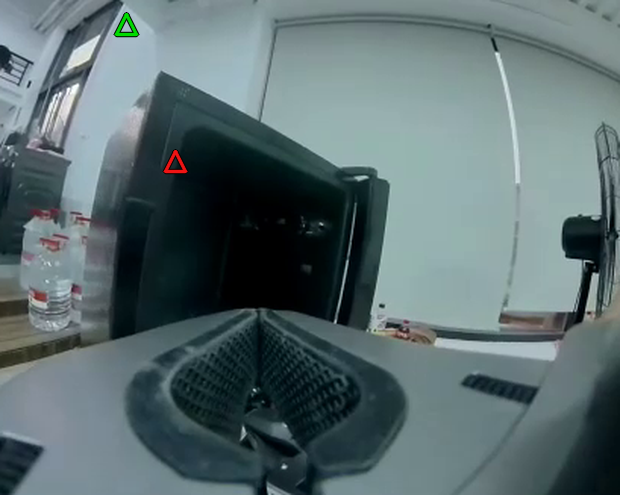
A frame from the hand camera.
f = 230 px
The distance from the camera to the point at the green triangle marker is 1.53 m.
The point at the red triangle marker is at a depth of 0.17 m.
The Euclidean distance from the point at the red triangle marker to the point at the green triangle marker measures 3.89 m.
